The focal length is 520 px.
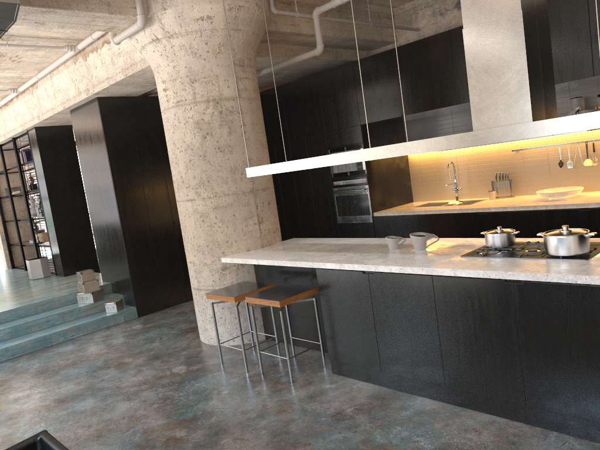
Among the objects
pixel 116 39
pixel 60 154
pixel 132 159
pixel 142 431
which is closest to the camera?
pixel 142 431

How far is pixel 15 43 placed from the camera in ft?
20.3

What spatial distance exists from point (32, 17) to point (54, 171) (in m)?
4.85

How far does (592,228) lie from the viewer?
522 centimetres

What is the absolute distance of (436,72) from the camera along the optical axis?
20.2ft

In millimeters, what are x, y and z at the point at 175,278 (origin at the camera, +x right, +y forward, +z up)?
(-1816, 7578, -782)

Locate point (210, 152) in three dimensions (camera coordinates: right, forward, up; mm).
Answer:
(-898, 5186, 722)

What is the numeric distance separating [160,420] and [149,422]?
8cm

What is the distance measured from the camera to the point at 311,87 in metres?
7.62

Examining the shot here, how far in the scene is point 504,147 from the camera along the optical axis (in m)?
6.75

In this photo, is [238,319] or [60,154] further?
[60,154]

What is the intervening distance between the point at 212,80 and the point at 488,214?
11.2 feet

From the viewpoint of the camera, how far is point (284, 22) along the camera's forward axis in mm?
6098

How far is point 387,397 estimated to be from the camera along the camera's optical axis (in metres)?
3.75

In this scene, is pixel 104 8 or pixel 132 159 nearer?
pixel 104 8

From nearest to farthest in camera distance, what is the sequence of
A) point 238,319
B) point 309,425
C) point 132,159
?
point 309,425, point 238,319, point 132,159

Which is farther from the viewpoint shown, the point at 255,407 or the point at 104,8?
the point at 104,8

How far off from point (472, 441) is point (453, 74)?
4282mm

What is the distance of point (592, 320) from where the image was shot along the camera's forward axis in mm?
2746

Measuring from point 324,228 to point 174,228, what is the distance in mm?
2237

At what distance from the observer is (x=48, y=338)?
251 inches

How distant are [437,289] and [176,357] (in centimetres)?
302

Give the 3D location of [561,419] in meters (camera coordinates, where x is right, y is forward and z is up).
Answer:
(1.50, 2.98, -1.12)
